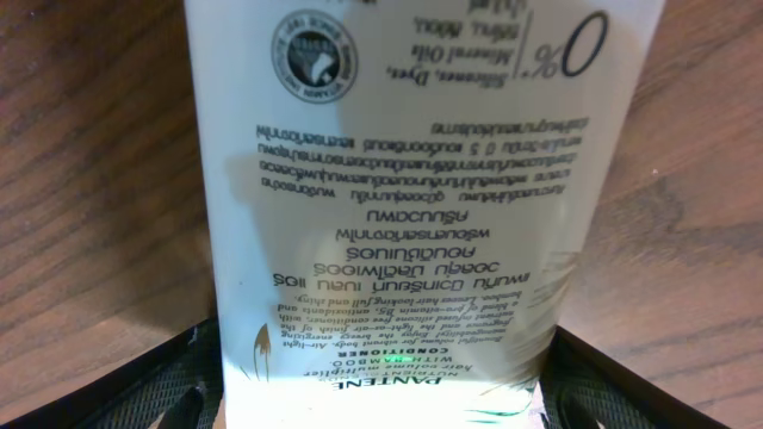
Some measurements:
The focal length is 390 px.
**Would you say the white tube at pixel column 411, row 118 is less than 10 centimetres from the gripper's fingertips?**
Yes

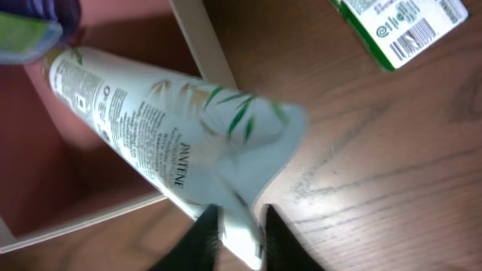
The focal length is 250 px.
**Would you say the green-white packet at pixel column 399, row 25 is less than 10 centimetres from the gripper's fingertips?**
No

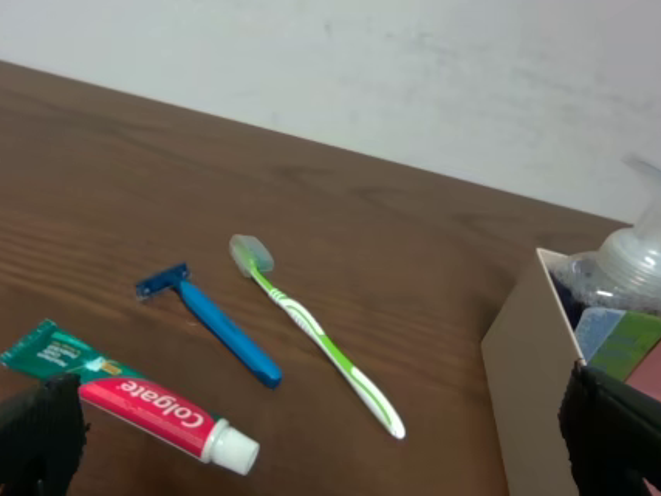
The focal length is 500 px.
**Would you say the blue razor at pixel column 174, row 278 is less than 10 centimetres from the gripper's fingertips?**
No

